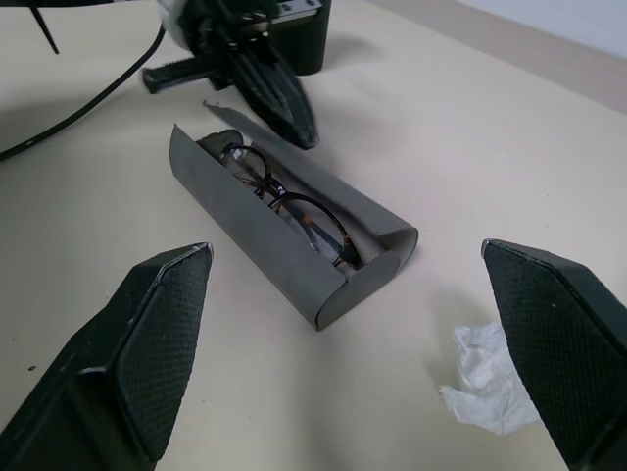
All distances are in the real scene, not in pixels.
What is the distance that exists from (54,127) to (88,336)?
31.8 cm

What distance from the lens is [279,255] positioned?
0.641ft

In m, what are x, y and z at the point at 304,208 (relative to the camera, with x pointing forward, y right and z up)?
(0.224, -0.003, 0.015)

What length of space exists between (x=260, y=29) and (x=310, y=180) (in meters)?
0.100

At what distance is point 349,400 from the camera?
0.538 ft

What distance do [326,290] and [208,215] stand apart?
112 mm

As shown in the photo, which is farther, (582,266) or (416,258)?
(416,258)

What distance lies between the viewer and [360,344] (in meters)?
0.186

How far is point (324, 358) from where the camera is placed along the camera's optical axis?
0.588 ft

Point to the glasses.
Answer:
(285, 203)

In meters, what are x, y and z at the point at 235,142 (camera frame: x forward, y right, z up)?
(0.254, -0.049, 0.060)

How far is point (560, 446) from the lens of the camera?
6.9 centimetres

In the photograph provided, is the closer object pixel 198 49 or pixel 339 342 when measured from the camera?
pixel 339 342

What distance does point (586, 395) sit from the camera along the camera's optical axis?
0.208 ft

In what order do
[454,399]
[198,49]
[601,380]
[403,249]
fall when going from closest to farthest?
1. [601,380]
2. [454,399]
3. [403,249]
4. [198,49]

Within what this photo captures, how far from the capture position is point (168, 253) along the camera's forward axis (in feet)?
0.284

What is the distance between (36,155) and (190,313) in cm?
28.3

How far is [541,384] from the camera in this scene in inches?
2.93
